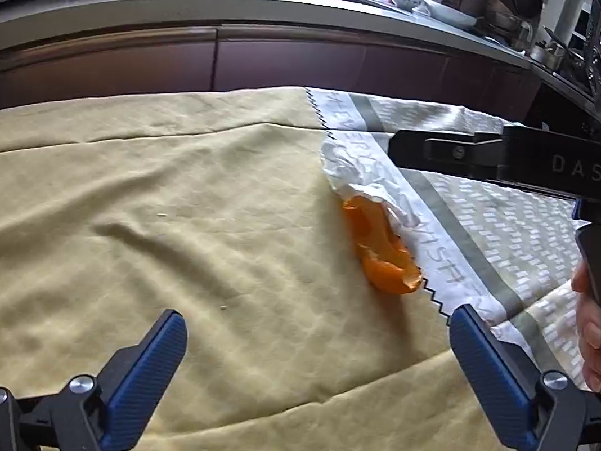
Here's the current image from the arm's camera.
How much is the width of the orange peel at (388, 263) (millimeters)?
Roughly 27 mm.
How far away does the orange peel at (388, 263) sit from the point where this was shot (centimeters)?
18 cm from the camera.
